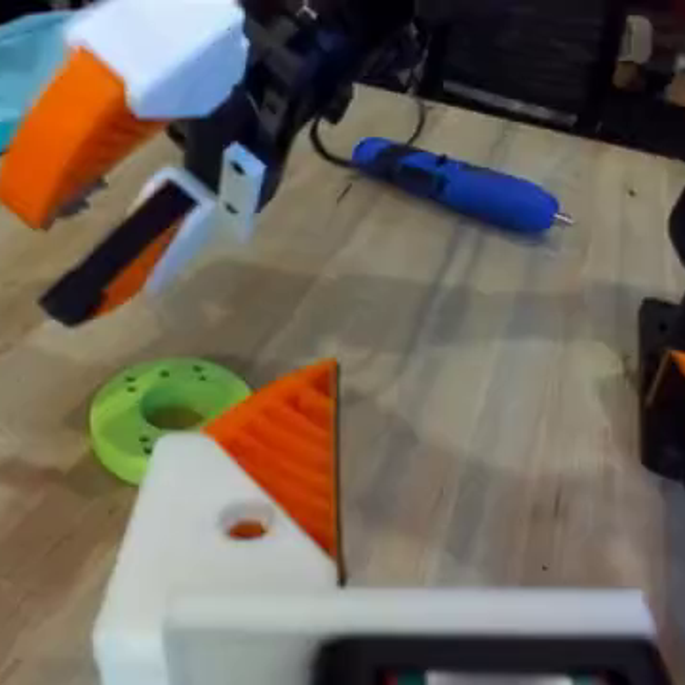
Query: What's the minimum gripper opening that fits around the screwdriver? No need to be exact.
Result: 0.04 metres
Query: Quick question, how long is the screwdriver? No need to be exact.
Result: 0.22 metres
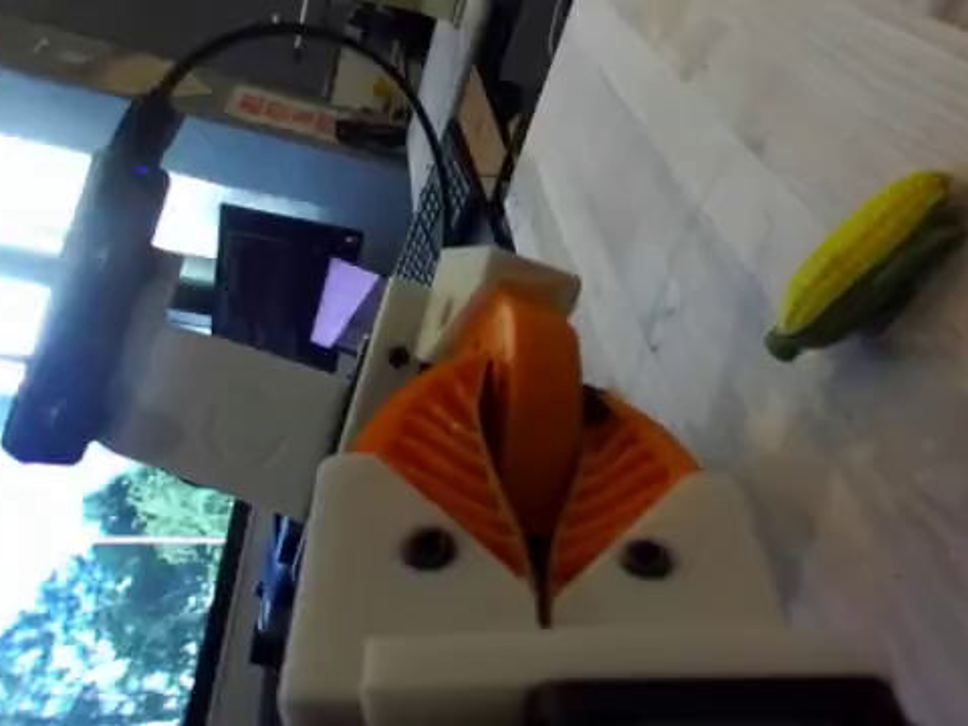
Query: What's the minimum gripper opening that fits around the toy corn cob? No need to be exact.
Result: 0.04 metres
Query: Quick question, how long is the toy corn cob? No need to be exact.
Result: 0.09 metres
